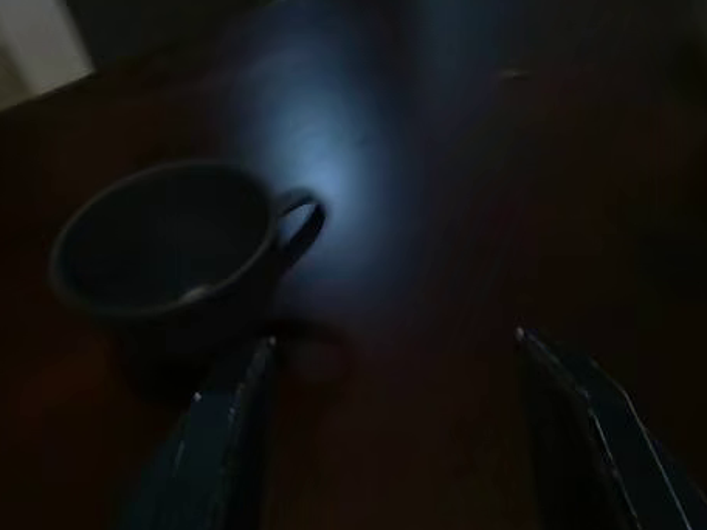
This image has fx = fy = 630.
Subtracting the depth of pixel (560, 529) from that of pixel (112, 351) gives 0.214 meters.
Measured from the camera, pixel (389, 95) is 0.451 meters away.
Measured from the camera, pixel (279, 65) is 0.497 meters away.
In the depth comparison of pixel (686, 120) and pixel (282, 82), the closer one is pixel (686, 120).
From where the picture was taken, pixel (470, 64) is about 0.474 meters away.
